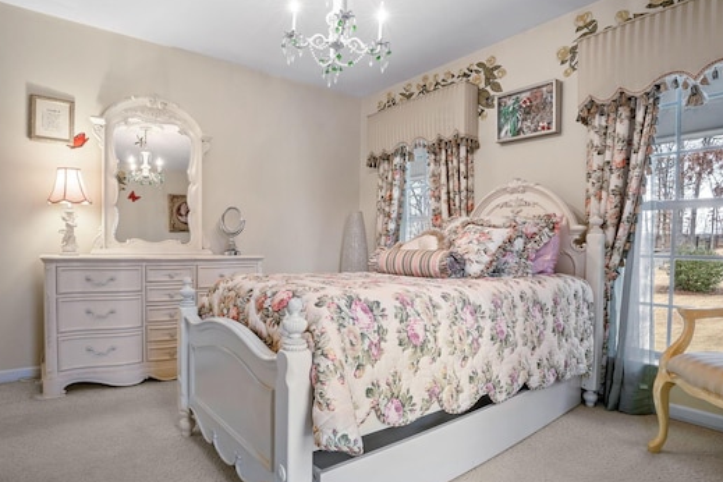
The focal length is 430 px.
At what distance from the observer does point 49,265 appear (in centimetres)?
260

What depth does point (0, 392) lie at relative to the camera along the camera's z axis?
103 inches

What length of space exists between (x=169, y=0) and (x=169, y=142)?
1066 millimetres

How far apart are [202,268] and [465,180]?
7.40 ft

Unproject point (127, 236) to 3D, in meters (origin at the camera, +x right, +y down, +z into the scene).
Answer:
(-1.84, -0.04, 3.24)

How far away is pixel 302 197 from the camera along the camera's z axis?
426 centimetres

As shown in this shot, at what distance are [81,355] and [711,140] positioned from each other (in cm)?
406

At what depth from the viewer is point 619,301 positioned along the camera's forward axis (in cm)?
278

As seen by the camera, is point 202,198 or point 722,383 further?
point 202,198

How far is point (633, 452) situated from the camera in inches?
83.1

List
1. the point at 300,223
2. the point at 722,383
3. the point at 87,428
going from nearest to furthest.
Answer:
1. the point at 722,383
2. the point at 87,428
3. the point at 300,223

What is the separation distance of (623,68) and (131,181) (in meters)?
3.50

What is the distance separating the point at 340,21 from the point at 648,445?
2.47 meters

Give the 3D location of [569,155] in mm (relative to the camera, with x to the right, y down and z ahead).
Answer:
(1447, -600, 3088)

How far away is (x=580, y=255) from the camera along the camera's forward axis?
111 inches

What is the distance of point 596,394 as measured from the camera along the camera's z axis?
2710mm

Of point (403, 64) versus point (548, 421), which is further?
point (403, 64)

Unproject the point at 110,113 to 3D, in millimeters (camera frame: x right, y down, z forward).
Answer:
(-1928, -977, 3156)

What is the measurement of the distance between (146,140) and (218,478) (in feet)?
8.70

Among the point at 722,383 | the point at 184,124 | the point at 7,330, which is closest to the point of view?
the point at 722,383

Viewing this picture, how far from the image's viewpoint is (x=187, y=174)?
3.50 metres

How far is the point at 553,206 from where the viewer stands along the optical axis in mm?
2995

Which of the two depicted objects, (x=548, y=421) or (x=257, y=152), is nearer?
(x=548, y=421)
